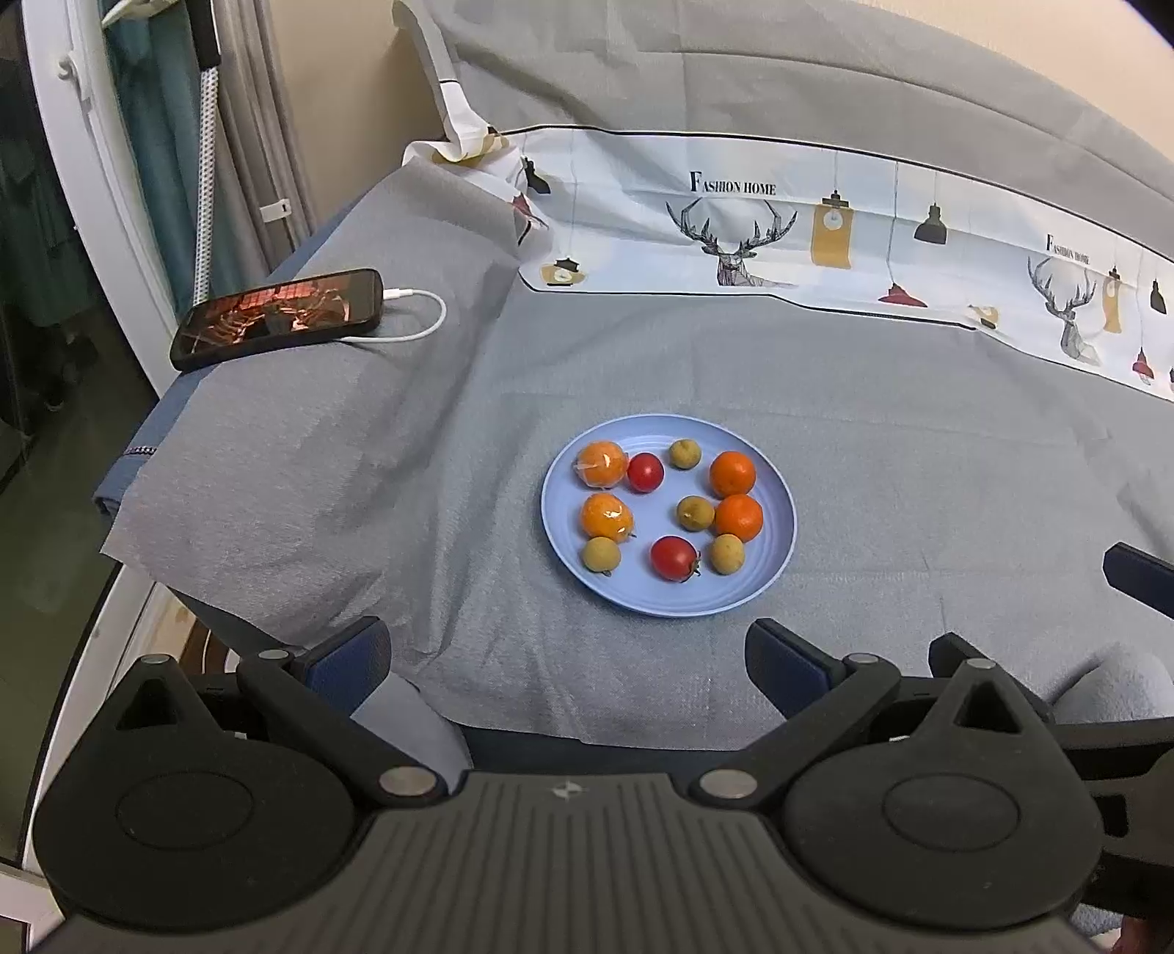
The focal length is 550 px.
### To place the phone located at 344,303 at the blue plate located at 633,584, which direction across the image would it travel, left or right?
right

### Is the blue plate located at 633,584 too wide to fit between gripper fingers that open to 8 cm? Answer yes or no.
yes

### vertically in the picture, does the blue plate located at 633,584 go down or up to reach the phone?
up

